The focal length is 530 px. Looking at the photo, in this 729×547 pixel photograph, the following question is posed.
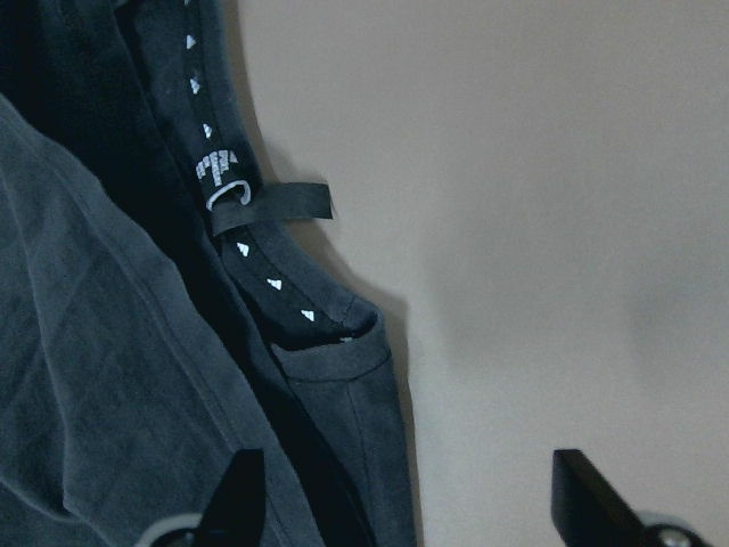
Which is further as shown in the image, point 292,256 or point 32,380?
point 32,380

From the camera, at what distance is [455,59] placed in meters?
0.214

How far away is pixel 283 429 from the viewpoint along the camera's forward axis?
8.11 inches

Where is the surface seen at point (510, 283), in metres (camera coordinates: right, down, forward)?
(0.058, 0.005, 0.211)

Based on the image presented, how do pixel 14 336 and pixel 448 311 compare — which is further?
pixel 14 336

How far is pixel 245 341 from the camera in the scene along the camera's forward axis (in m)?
0.211

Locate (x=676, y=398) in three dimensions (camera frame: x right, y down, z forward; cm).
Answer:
(11.4, 4.7, 19.4)

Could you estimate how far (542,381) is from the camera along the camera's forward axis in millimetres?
206

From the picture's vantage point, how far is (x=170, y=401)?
0.746ft

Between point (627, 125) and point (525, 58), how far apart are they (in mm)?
47

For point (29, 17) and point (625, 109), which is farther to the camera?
point (29, 17)

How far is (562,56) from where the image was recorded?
20.6cm

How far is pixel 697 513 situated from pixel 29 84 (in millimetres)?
323

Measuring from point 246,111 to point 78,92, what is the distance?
7.6 centimetres

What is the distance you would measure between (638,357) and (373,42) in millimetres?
164

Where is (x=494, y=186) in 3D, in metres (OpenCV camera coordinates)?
(0.052, -0.034, 0.211)

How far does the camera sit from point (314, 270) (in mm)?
209

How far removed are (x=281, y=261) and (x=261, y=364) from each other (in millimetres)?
42

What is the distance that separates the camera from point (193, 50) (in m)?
0.218

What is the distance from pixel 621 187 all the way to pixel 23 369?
0.274 metres

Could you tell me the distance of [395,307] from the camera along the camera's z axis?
21.6 centimetres
